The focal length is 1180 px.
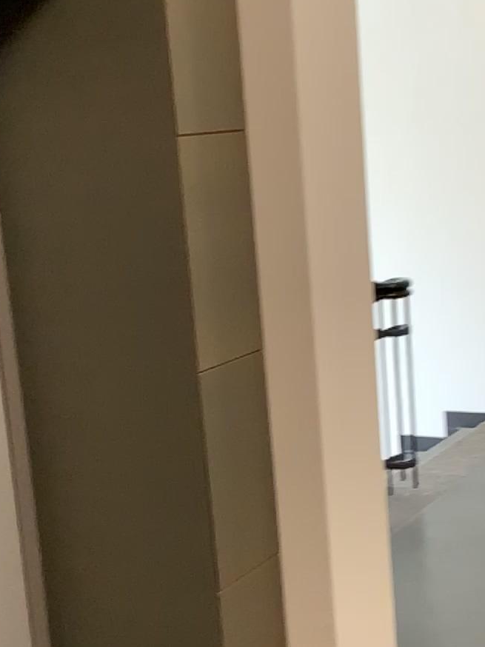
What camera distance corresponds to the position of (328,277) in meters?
2.75

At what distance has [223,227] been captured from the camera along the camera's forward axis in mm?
2563

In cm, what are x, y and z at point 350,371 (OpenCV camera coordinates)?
(26, 12, 279)

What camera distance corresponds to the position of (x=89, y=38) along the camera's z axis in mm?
2529

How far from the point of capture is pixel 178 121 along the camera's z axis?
248 centimetres

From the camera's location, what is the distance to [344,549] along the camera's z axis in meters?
2.85

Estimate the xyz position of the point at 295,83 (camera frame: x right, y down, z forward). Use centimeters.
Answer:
(12, -53, 263)

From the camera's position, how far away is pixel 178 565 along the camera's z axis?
2.67 m

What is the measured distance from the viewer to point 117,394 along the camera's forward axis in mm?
2667

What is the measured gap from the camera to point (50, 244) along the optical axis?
268 cm

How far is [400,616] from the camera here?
3.75 metres
